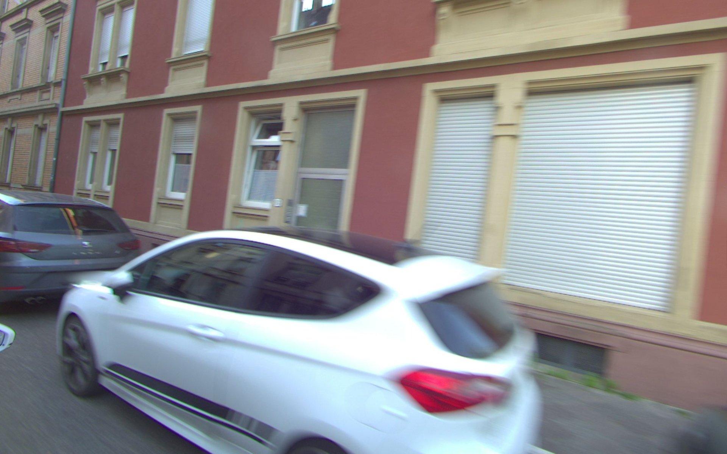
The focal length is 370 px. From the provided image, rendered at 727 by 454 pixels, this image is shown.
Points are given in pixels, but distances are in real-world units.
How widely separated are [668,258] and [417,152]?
11.1 feet

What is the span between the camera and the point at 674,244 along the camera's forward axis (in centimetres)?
427

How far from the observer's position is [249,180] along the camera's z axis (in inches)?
318

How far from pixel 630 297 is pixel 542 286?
95 centimetres

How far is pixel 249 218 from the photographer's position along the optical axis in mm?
7583

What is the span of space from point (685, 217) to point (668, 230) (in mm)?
232

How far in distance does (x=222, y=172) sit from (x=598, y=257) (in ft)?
23.1

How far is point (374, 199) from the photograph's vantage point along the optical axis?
6088 millimetres

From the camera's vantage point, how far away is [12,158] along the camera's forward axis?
47.3ft

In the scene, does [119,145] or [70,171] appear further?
[70,171]

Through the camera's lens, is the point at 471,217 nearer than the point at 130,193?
Yes

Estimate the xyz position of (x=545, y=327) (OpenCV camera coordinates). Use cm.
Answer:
(223, 107, 462)

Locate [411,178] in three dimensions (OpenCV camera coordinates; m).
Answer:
(0.71, -0.87, 5.76)

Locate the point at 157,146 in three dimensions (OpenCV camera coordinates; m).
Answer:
(-5.21, -2.20, 9.39)

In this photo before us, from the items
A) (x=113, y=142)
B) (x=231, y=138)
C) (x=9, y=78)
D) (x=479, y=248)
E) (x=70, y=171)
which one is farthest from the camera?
(x=9, y=78)

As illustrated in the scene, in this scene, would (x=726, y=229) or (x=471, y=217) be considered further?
(x=471, y=217)

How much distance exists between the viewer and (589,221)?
469 centimetres

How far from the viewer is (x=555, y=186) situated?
16.1 feet

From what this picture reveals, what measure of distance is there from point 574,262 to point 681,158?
1.59 metres

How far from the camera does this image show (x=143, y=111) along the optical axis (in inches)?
387

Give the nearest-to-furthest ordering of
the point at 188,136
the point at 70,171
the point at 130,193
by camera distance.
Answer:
1. the point at 188,136
2. the point at 130,193
3. the point at 70,171

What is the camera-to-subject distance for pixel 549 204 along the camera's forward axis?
4934 millimetres

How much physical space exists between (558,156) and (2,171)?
65.6 ft
